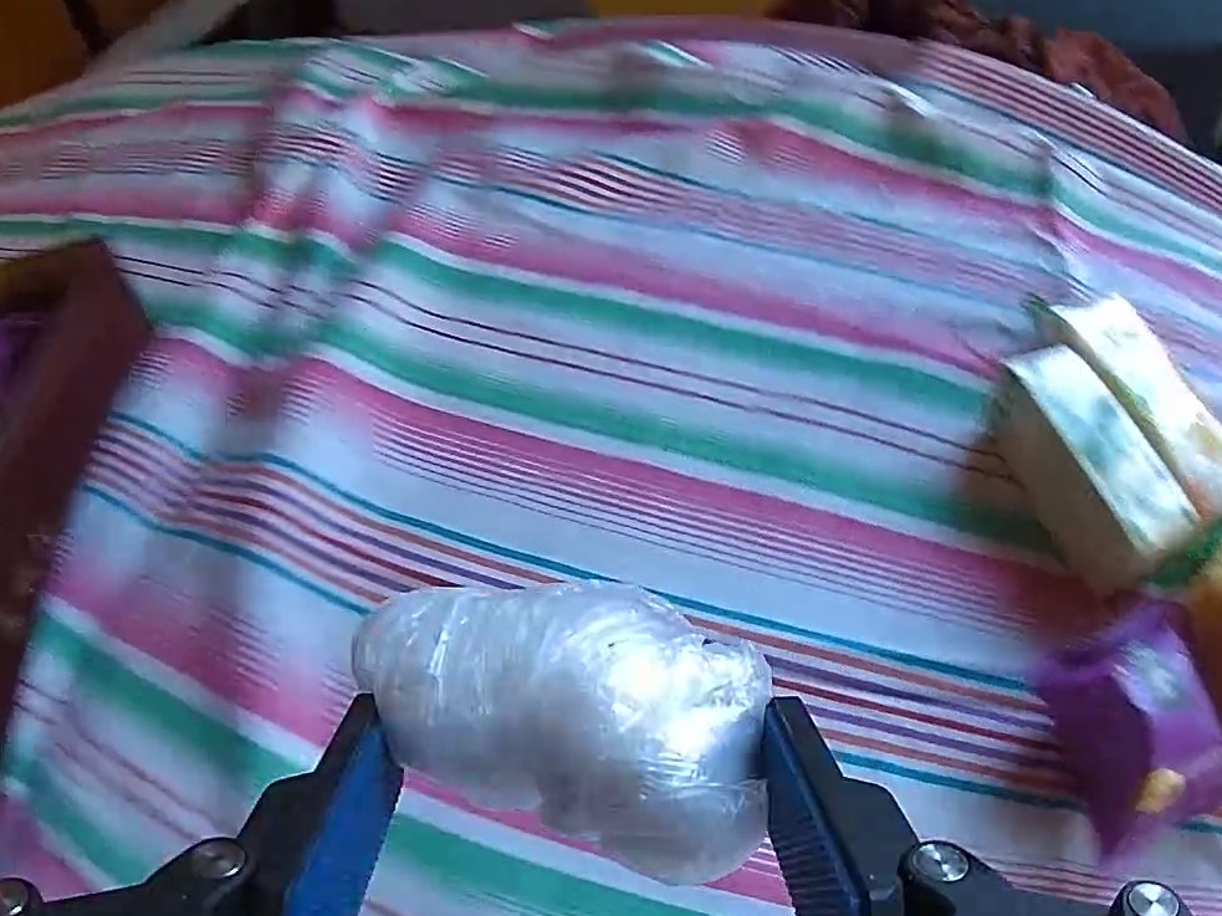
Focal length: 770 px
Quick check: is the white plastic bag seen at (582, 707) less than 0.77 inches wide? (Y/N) N
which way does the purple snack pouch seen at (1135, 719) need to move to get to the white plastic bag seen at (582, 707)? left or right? left
